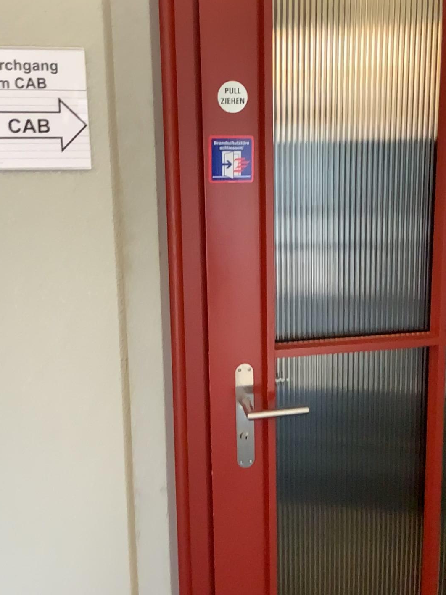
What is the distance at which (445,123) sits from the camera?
140cm

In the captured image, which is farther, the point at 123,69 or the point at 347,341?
the point at 347,341

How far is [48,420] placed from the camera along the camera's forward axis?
133 cm

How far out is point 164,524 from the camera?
1418 millimetres

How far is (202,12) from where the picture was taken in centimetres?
127

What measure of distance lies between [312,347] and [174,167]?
0.50m

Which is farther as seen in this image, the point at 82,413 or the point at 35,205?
the point at 82,413

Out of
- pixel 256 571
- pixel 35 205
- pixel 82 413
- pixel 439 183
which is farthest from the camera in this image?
pixel 256 571

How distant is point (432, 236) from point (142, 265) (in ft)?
2.13

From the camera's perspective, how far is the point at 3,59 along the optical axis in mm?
1160

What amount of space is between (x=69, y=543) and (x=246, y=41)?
3.48ft

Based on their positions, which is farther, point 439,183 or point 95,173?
point 439,183

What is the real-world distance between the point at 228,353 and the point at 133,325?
0.24m

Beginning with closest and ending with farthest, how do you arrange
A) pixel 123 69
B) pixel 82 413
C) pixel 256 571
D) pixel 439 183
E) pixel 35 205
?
1. pixel 123 69
2. pixel 35 205
3. pixel 82 413
4. pixel 439 183
5. pixel 256 571

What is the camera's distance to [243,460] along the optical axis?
1.48m

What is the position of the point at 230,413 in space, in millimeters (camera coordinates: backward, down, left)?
(-1454, 248, -17)

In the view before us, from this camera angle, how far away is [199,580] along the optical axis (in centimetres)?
156

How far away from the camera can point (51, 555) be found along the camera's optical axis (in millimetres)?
1395

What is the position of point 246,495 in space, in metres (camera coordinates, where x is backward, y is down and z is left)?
(-1.50, 0.44, -0.05)

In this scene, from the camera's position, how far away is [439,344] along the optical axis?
1481 mm

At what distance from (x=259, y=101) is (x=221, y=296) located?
1.33ft

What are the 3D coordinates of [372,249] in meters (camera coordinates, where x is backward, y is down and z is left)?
(-4.14, -0.30, -0.93)

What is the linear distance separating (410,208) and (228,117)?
3160 millimetres
